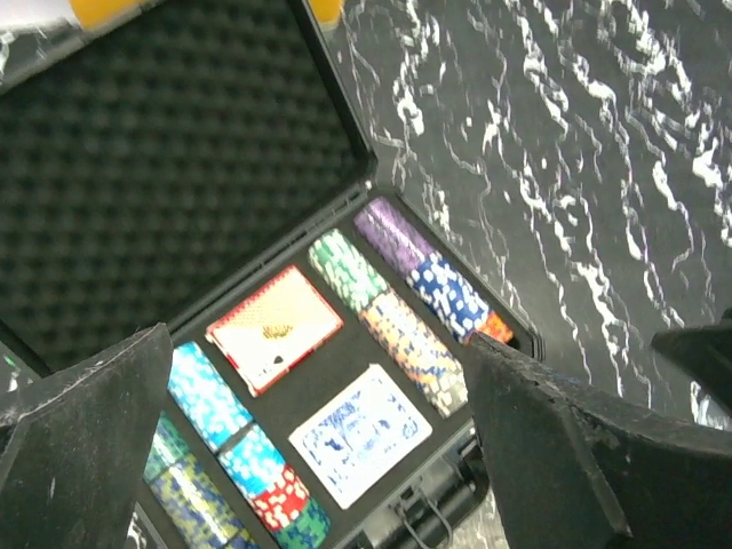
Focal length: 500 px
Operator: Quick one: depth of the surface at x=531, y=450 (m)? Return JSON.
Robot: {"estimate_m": 0.103}
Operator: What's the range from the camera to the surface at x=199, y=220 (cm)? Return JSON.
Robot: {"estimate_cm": 39.8}
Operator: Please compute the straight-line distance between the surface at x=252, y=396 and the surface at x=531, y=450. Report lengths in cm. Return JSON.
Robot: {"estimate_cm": 31.2}
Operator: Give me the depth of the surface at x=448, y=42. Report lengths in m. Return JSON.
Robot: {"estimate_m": 0.581}
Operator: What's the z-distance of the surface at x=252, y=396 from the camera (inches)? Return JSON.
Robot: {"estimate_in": 15.1}
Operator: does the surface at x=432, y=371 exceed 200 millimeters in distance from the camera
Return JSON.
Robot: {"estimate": true}
